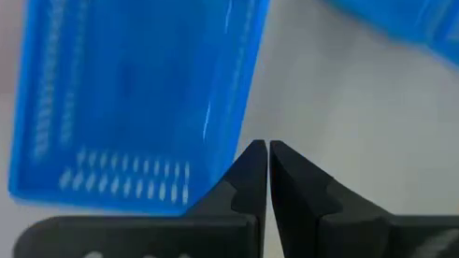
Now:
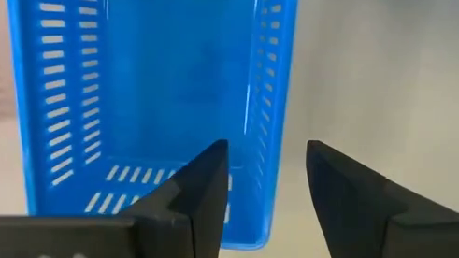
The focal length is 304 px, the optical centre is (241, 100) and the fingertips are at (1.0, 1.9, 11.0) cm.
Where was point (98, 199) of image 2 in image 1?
[70, 179]
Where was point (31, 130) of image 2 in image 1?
[26, 115]
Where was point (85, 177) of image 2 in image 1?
[57, 159]
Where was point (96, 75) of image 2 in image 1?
[78, 67]
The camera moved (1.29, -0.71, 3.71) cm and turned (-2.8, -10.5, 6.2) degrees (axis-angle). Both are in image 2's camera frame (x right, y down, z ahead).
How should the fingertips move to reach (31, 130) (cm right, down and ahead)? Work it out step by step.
Same point in image 1: (26, 115)
Lens distortion: small
Without the rotation = (26, 115) rotated by (2.8, 10.5, -6.2) degrees = (103, 117)
Disparity in x = 103 - 31 = 72 px
Pixels from centre = 103 - 241 = -138 px
Depth = (focal length * move right - pixels from centre * move ahead) / disparity = (304 * 1.29 - (-138) * 3.71) / 72 = (392.16 - (-511.98)) / 72 = 904.14 / 72 = 12.6 cm
Right of the camera = (x - centre x) * depth / focal length = (31 - 241) * 12.6 / 304 = -8.7 cm
Down from the camera = (y - centre y) * depth / focal length = (130 - 100) * 12.6 / 304 = 1.2 cm
Offset = (right, down, depth) - fingertips = (-8.7, 1.2, 12.6) - (1.0, 1.9, 11.0) = (-9.7, -0.7, 1.6) cm
Between the fingers? no
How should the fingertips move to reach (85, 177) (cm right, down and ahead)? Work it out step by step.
Same point in image 1: (57, 159)
Lens distortion: small
Without the rotation = (57, 159) rotated by (2.8, 10.5, -6.2) degrees = (133, 154)
Disparity in x = 133 - 85 = 48 px
Pixels from centre = 133 - 241 = -108 px
Depth = (focal length * move right - pixels from centre * move ahead) / disparity = (304 * 1.29 - (-108) * 3.71) / 48 = (392.16 - (-400.68)) / 48 = 792.84 / 48 = 16.5 cm
Right of the camera = (x - centre x) * depth / focal length = (85 - 241) * 16.5 / 304 = -8.5 cm
Down from the camera = (y - centre y) * depth / focal length = (177 - 100) * 16.5 / 304 = 4.2 cm
Offset = (right, down, depth) - fingertips = (-8.5, 4.2, 16.5) - (1.0, 1.9, 11.0) = (-9.5, 2.3, 5.5) cm
Between the fingers? no
